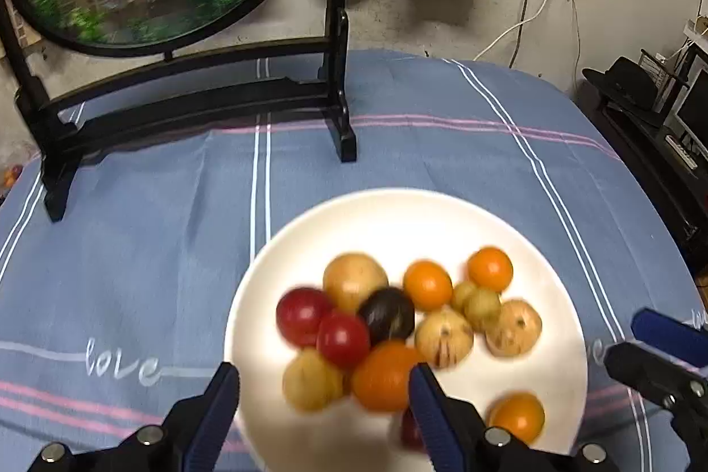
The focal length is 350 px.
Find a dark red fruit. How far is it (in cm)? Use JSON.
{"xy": [301, 308], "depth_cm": 20.5}
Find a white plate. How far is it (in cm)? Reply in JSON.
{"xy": [336, 459], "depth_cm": 19.3}
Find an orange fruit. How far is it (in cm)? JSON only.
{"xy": [488, 267], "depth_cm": 23.2}
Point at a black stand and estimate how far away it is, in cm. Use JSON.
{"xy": [67, 146], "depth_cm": 31.3}
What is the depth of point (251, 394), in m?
0.198
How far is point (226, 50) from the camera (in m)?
0.284
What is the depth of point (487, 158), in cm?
33.7
